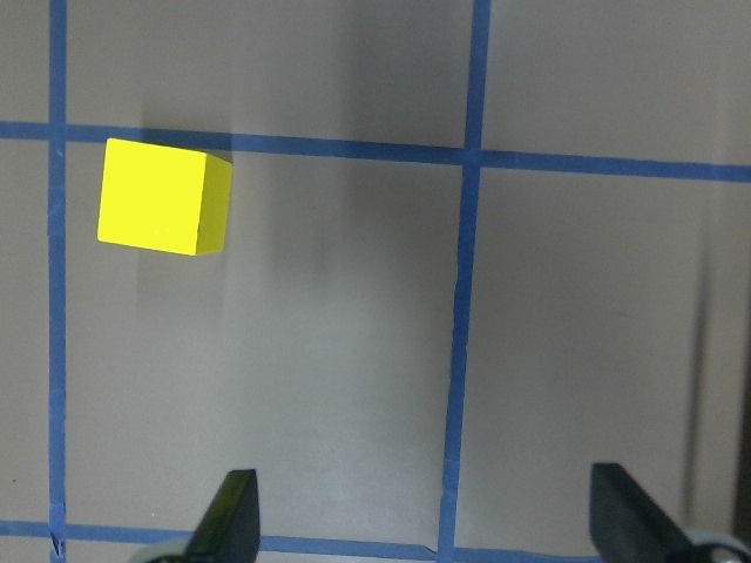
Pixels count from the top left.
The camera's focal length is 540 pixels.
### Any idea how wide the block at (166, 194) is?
Approx. 6.5 cm

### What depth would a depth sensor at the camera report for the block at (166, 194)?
Approx. 26.7 cm

